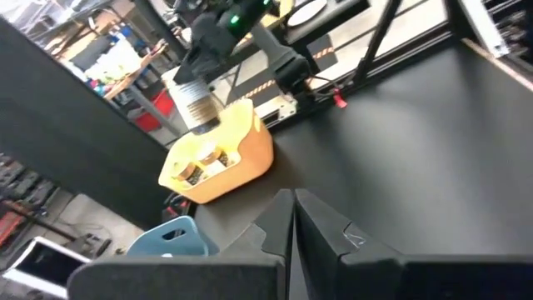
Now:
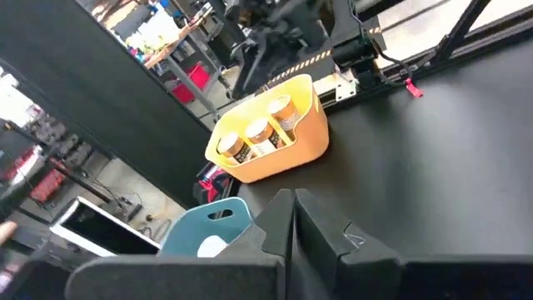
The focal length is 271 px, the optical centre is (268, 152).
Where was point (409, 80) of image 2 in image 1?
[337, 97]
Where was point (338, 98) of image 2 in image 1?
[281, 118]
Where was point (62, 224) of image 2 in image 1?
[17, 268]
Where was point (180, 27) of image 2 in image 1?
[141, 56]
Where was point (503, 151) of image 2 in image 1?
[406, 153]
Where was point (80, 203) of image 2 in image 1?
[37, 243]
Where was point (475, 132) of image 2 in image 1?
[386, 139]
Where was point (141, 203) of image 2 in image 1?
[110, 238]
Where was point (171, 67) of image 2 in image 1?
[135, 95]
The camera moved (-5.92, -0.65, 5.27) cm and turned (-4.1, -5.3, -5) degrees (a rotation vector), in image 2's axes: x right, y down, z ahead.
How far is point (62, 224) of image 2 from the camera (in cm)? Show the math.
Same point in image 1: (17, 268)
Lens distortion: small
With the camera's turn undone = (17, 268) rotated by (4.1, 5.3, 5) degrees = (58, 219)
Parallax in y = 219 - 224 = -5 px, too small to triangulate
Estimated depth ≈ 110.2 cm
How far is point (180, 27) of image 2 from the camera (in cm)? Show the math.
Same point in image 1: (141, 56)
Lens distortion: small
With the camera's turn undone = (141, 56) rotated by (4.1, 5.3, 5) degrees = (177, 28)
Parallax in x = 177 - 180 = -3 px, too small to triangulate
Estimated depth ≈ 354.9 cm
